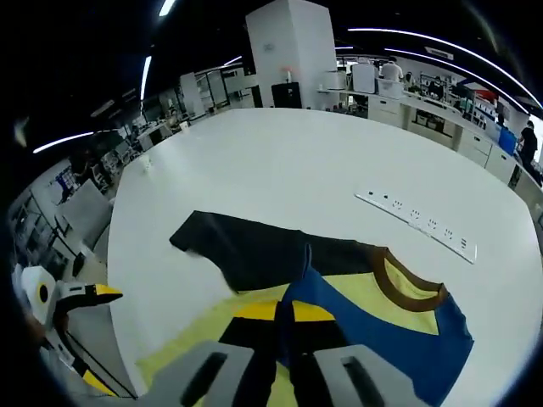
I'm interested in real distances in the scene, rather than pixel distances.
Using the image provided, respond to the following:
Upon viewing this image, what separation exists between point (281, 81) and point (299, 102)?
0.492 meters

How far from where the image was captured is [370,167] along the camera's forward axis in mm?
415

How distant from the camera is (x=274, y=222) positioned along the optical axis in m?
0.325

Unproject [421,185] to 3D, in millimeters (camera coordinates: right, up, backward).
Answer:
(350, 80, -341)

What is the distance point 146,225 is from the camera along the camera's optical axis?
1.274 feet

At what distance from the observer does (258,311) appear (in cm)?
9.2

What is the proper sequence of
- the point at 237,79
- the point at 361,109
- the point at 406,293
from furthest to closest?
the point at 237,79 → the point at 361,109 → the point at 406,293

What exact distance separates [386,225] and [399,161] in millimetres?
281

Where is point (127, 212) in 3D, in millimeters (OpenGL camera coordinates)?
(-540, 17, -463)

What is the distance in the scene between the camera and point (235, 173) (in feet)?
1.589

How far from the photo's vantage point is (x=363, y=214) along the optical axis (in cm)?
30.7

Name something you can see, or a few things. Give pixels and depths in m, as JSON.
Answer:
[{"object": "dark sleeve", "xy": [254, 246], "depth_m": 0.291}, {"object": "blue sleeve", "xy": [399, 339], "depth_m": 0.141}, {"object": "white power strip", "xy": [416, 222], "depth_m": 0.270}, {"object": "brown collar", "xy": [399, 284], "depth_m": 0.198}]

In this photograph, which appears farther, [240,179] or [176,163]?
[176,163]

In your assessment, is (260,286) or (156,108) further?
(156,108)

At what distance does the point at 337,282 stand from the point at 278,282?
81 mm

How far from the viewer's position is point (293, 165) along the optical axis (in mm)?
463

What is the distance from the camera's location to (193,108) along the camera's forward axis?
4.740m

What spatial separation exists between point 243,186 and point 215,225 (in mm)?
131
